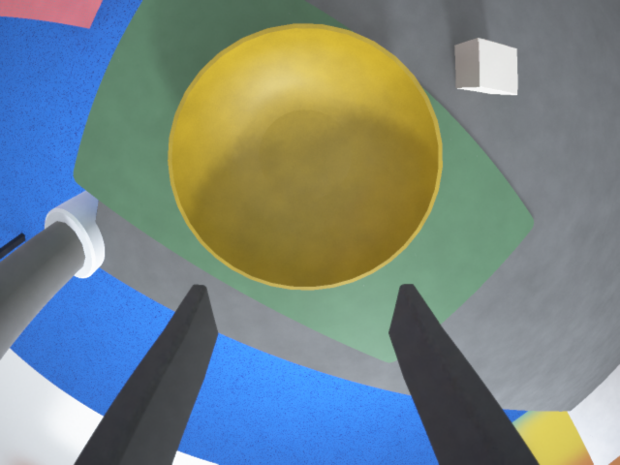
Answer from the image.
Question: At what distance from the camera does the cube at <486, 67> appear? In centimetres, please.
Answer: 14.4 cm

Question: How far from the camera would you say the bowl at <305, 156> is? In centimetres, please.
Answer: 20.8 cm

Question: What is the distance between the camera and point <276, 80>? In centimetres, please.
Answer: 17.3 cm

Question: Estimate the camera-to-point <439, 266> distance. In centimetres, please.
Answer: 25.8 cm

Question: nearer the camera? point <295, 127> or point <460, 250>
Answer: point <295, 127>

